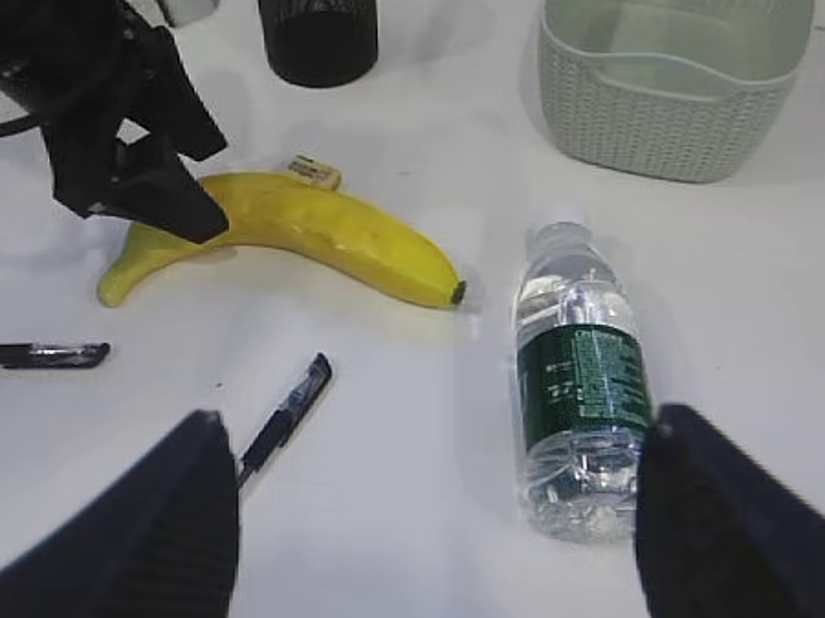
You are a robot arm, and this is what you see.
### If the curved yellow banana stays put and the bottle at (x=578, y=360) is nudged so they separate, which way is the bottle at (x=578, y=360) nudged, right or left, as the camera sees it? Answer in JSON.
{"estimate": "right"}

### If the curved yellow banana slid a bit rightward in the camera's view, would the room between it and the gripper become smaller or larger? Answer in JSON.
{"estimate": "smaller"}

